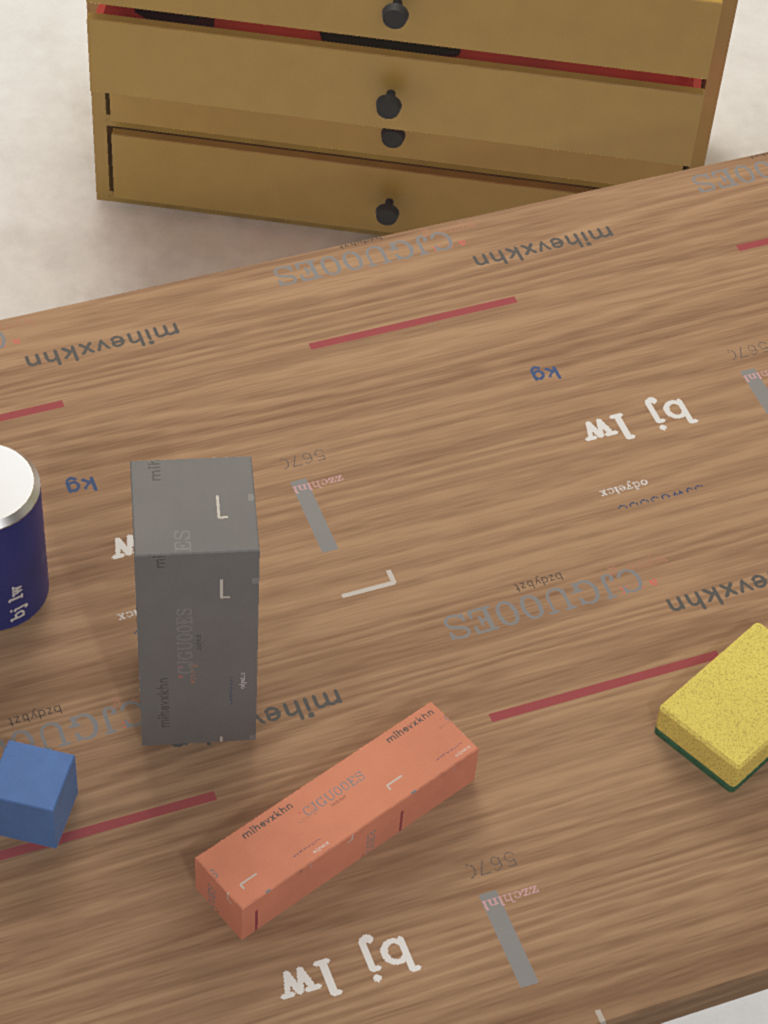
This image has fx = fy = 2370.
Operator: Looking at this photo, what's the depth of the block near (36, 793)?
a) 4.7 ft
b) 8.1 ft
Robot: a
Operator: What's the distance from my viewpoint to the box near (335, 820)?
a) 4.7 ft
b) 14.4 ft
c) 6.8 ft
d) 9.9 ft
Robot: a
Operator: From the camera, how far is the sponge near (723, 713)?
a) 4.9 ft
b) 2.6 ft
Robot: a
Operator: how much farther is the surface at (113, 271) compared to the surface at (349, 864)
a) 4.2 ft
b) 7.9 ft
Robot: a
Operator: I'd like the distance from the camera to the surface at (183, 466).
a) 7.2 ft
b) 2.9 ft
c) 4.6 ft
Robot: c
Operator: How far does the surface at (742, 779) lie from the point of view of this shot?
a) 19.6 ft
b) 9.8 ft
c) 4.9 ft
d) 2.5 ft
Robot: c
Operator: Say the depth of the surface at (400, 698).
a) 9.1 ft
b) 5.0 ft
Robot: b
